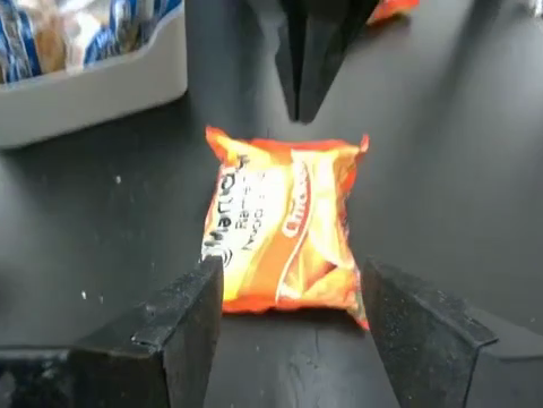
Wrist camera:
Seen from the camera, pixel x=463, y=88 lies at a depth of 36 cm.
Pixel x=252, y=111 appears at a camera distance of 33 cm.
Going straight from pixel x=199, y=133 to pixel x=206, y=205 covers 8 cm.
